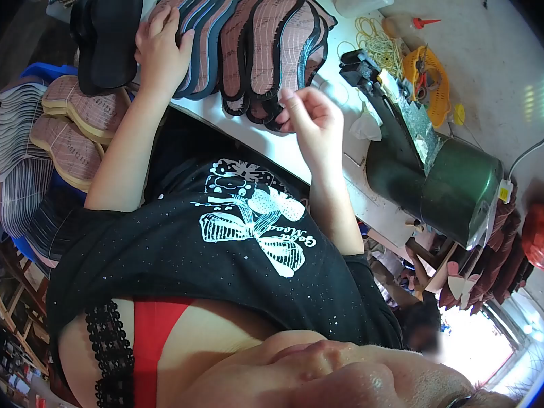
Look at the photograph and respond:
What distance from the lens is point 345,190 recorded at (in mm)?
292

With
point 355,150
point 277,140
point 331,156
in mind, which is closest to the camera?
point 331,156

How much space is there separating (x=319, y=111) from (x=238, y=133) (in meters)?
0.180

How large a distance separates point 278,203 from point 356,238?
165 millimetres

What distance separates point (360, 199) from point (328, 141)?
348mm

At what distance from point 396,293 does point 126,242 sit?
170.1cm

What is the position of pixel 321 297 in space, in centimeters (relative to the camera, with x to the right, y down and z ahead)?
(5.3, 9.8, 20.0)

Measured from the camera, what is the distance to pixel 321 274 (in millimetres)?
218

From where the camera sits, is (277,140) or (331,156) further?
(277,140)

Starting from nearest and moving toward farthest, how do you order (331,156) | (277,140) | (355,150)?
1. (331,156)
2. (277,140)
3. (355,150)

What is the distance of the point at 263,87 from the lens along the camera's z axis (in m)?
0.252

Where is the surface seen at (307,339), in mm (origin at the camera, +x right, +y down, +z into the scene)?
(20, 73, 94)

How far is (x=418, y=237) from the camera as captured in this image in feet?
3.614

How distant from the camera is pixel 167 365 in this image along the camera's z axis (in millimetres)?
101

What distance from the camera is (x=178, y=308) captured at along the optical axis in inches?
5.43

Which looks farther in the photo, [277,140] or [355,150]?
[355,150]

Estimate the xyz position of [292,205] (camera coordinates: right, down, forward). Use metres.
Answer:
(0.029, 0.002, 0.293)

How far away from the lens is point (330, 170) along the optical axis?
256 millimetres

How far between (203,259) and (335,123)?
0.208 metres

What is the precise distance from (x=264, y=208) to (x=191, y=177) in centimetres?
12.6

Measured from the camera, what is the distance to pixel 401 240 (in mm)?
694

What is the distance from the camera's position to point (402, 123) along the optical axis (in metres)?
0.261
